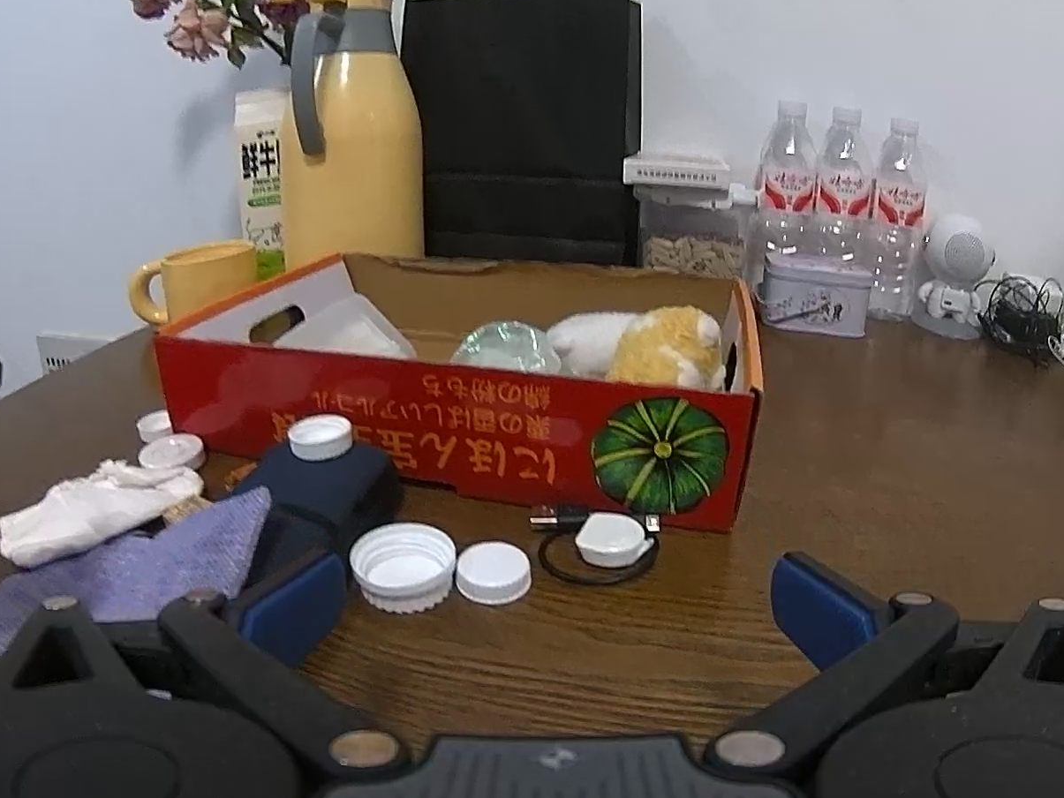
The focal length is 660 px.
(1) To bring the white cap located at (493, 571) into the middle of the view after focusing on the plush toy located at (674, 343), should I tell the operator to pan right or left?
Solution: Left.
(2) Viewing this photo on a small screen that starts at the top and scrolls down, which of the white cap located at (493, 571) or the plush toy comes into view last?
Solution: The white cap.
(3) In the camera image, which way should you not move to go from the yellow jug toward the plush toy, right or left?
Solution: Left.
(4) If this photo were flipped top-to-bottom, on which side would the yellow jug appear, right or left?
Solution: Left.
